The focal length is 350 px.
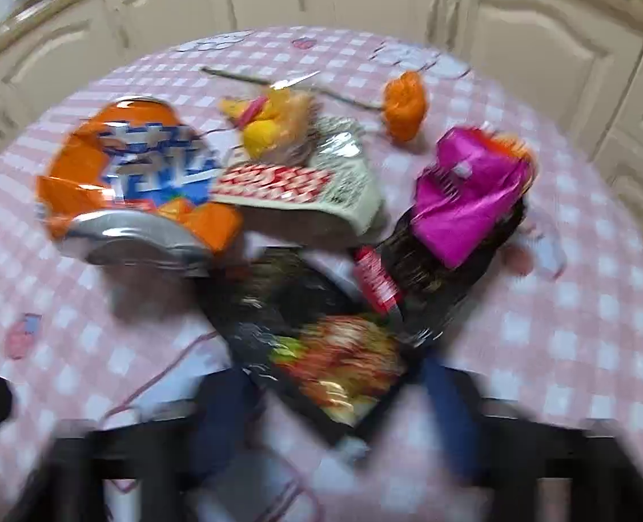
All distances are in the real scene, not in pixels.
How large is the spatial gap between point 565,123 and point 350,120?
2.107 feet

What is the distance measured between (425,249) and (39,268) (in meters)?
0.20

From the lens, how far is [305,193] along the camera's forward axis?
0.461 ft

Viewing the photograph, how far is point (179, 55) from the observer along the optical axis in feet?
0.93

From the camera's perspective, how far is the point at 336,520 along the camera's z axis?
0.303 feet

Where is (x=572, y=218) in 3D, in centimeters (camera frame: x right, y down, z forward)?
(12.9, -2.1, 14.8)

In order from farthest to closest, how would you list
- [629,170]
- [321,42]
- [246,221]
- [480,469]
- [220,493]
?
1. [629,170]
2. [321,42]
3. [246,221]
4. [220,493]
5. [480,469]

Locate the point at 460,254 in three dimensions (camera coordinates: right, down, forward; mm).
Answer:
(46, -2, 110)

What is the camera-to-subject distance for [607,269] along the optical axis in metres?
0.13

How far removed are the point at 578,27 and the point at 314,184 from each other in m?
0.64

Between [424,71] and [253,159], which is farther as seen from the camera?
[424,71]

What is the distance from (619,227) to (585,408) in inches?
4.21

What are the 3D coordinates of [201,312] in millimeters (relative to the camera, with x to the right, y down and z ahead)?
(-49, 21, 137)

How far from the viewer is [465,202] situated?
11.3 centimetres

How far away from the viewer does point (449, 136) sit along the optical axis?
11.9 cm

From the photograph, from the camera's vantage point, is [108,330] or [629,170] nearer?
[108,330]

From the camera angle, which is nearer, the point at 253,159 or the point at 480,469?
the point at 480,469

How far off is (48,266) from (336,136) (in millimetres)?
175

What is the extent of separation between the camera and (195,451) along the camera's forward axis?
64 mm

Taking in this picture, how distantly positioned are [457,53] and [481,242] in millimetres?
714

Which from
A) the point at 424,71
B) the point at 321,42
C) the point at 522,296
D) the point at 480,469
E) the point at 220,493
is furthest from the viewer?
the point at 321,42

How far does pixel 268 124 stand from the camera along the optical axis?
0.520 feet

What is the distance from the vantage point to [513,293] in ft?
0.43
